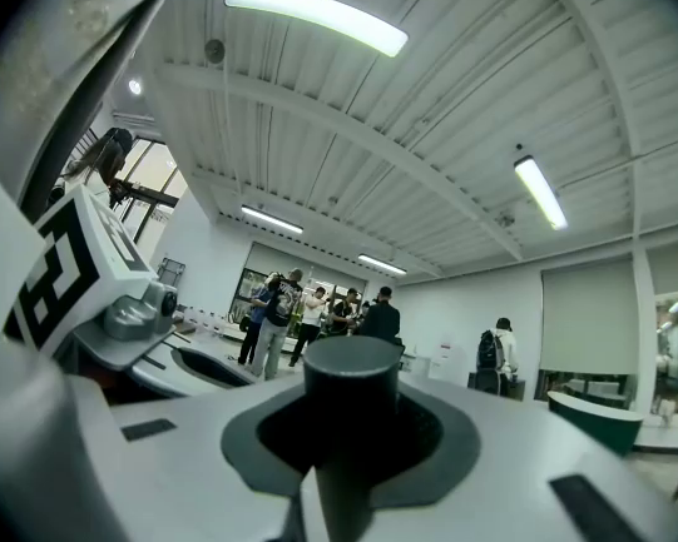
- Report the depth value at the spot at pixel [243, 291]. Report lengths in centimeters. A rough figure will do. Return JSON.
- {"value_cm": 464}
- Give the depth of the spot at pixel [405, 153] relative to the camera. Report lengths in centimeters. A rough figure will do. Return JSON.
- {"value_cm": 167}
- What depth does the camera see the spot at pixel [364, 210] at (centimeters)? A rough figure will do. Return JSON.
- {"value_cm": 296}
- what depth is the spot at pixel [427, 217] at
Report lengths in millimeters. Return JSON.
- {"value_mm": 2619}
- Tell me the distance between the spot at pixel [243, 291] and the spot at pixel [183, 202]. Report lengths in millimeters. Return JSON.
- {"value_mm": 2922}
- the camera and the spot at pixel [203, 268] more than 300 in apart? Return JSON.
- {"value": false}
